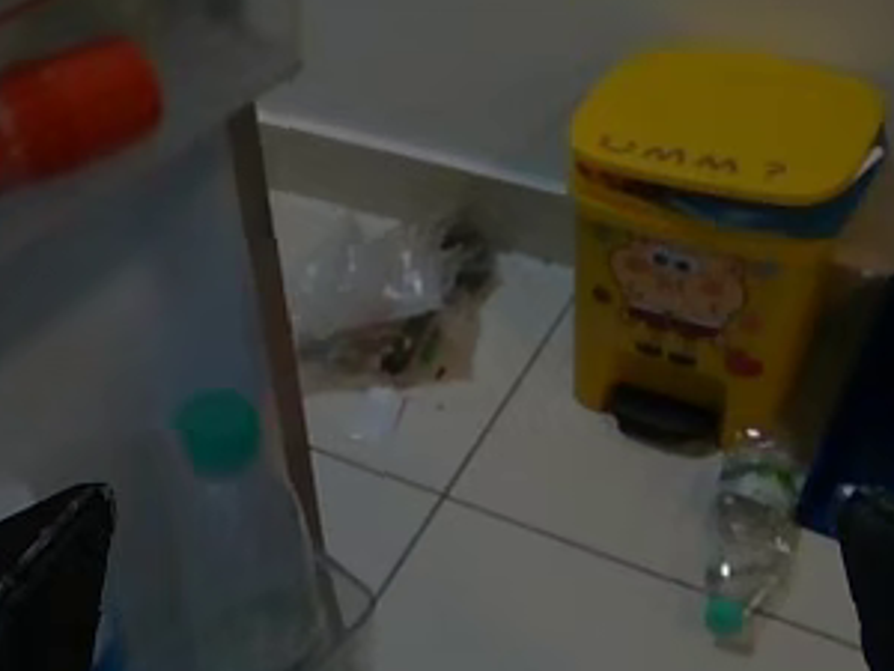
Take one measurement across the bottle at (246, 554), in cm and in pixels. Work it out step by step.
Real size ≈ 5.0 cm
Edges: (182, 567), (307, 542)
Size in pixels = √((307 - 182)² + (567 - 542)²) = 127 px
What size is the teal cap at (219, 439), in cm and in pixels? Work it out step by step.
Real size ≈ 3.0 cm
Edges: (219, 392), (219, 475)
Size in pixels = 475 - 392 = 83 px
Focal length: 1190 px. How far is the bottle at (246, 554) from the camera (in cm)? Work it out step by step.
Distance = focal length × real size / size in pixels = 1190 × 5.0 / 127 = 46.9 cm
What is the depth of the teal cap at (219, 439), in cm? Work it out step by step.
Distance = focal length × real size / size in pixels = 1190 × 3.0 / 83 = 43.0 cm
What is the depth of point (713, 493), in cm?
105.7
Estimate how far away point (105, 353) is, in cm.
41.9
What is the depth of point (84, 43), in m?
0.28
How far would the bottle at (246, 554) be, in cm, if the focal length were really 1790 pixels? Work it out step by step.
Distance = focal length × real size / size in pixels = 1790 × 5.0 / 127 = 70.5 cm
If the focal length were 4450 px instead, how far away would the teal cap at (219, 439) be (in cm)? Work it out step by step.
Distance = focal length × real size / size in pixels = 4450 × 3.0 / 83 = 160.8 cm
